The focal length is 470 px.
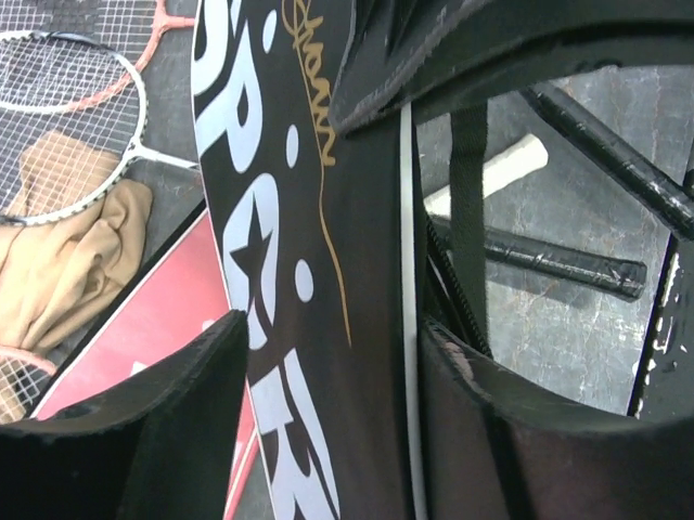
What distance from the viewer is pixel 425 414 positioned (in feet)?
0.370

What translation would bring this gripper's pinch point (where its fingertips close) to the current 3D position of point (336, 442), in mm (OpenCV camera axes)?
(3, 48, 22)

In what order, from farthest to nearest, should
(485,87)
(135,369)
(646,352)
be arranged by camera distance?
1. (646,352)
2. (135,369)
3. (485,87)

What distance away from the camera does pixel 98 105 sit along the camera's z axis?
42.5 cm

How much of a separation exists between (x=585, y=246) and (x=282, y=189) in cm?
30.5

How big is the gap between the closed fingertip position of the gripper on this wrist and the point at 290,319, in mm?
56

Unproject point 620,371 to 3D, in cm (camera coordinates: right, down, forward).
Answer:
(22.0, 8.9, 38.1)

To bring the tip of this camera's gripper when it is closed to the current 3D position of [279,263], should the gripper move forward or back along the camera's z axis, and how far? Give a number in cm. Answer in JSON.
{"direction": "forward", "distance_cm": 5.9}

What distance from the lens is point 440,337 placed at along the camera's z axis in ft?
0.375

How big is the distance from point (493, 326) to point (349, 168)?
284 mm

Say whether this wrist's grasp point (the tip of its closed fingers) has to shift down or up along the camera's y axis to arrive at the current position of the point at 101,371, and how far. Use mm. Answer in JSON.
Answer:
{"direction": "down", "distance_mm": 66}

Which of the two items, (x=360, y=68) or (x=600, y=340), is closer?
(x=360, y=68)

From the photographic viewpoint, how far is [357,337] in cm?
15.0

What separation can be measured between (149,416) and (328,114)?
116mm

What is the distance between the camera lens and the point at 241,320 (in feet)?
0.433

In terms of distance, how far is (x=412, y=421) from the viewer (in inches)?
4.89

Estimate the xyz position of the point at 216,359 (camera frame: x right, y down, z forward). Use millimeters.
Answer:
(-29, 22, 102)

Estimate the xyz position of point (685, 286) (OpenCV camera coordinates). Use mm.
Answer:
(278, 22, 390)

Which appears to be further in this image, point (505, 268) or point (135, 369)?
point (505, 268)

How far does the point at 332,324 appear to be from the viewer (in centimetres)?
16.5

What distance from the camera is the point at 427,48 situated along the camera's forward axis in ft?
0.317

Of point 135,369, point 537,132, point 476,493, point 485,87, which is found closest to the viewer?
point 476,493

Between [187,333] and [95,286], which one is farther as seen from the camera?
[95,286]

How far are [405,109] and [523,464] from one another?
0.315ft

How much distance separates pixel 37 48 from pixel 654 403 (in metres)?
0.638

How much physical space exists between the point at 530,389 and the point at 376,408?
6.6 cm

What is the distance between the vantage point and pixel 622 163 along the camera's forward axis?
363mm
